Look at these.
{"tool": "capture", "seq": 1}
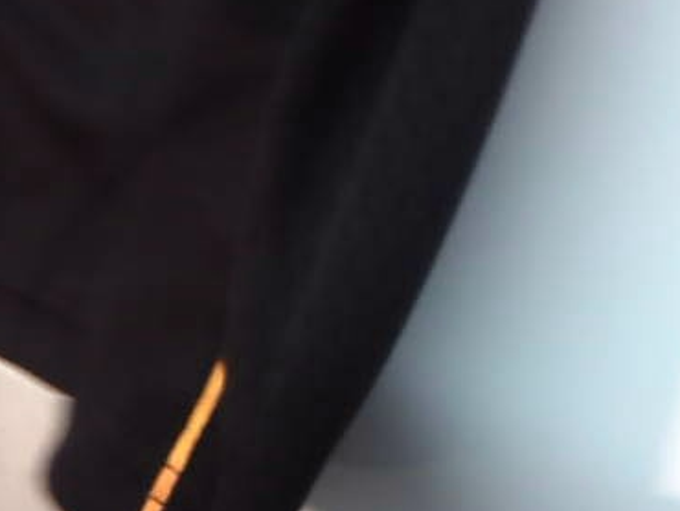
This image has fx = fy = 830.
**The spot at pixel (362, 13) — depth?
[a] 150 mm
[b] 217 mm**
a

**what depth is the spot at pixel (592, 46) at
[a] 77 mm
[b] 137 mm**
b

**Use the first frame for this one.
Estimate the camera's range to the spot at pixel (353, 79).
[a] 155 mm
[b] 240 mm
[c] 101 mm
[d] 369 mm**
a

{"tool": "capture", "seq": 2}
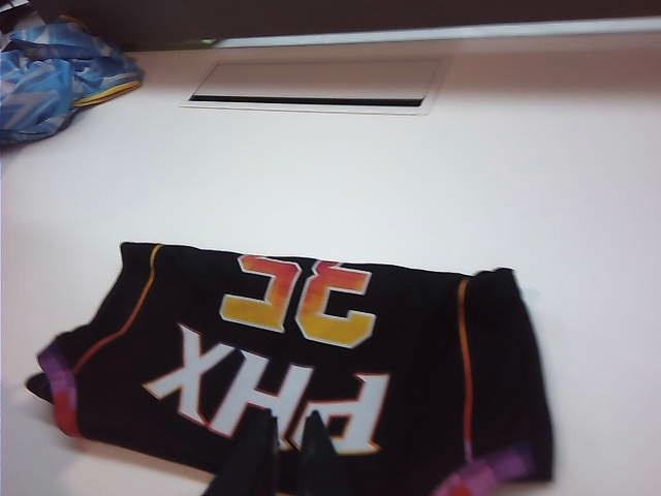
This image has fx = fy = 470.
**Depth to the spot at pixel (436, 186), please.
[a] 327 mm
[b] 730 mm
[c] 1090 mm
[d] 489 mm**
d

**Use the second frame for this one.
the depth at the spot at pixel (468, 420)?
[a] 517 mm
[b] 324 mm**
b

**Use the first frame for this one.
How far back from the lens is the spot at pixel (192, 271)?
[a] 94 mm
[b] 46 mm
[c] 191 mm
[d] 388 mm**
c

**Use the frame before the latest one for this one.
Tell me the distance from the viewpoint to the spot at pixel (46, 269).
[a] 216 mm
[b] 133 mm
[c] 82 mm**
a

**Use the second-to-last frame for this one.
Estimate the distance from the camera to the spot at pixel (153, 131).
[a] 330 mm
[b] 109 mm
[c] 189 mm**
c

